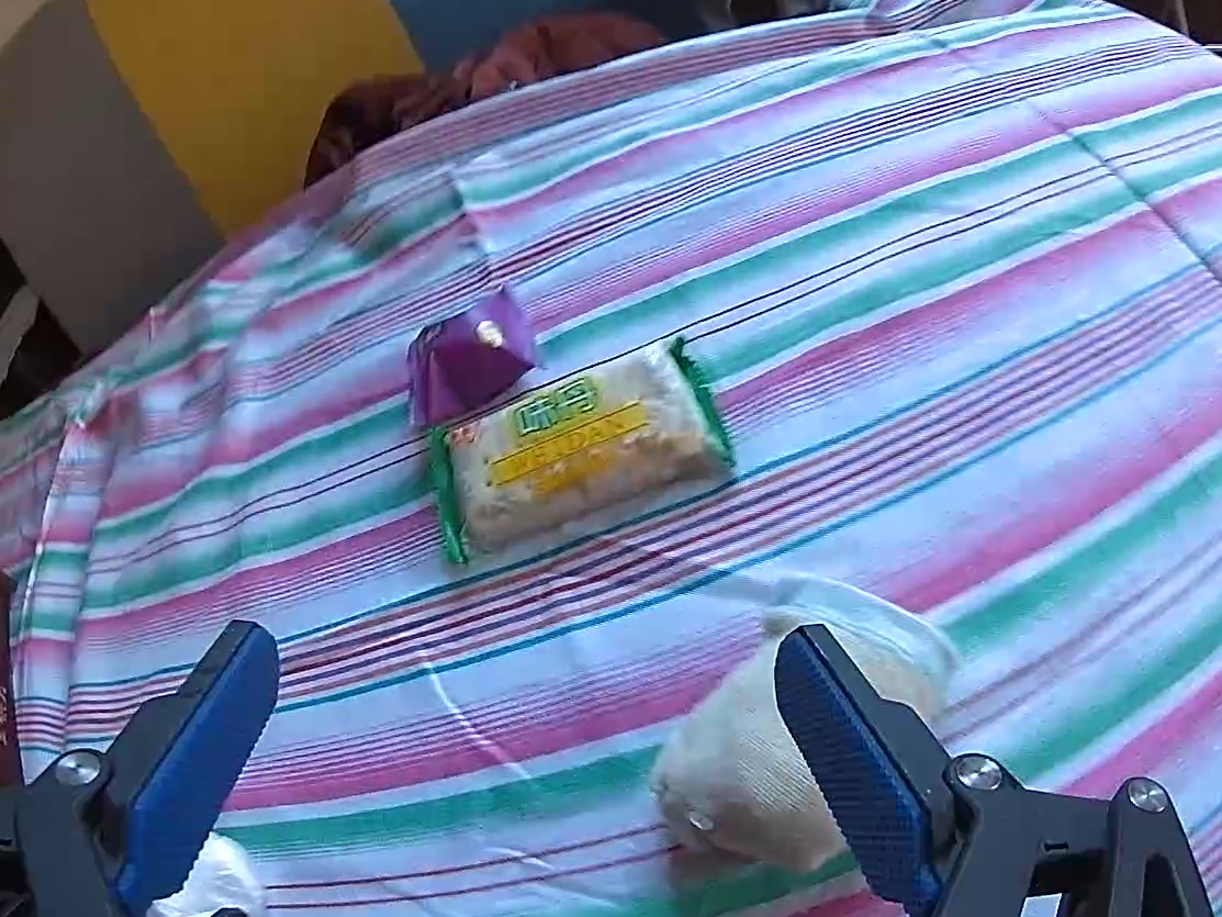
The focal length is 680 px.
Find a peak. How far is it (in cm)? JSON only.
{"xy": [473, 362], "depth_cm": 27.4}
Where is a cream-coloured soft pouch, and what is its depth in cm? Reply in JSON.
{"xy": [748, 780], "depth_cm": 13.2}
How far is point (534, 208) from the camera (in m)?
0.360
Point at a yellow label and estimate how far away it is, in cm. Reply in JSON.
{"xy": [583, 445], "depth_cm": 23.5}
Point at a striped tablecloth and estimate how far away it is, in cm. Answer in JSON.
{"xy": [1022, 384], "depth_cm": 19.7}
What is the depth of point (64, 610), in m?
0.333
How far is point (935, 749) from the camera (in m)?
0.073
